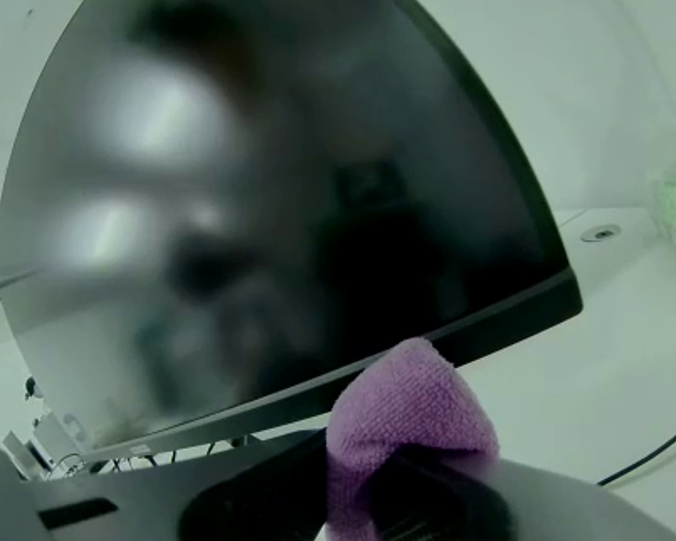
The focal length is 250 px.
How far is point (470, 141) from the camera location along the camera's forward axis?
76 millimetres

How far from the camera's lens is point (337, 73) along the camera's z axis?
8.3 cm

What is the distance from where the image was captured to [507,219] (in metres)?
0.076

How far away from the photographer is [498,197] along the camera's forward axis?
76 millimetres

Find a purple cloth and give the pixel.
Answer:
[406,414]
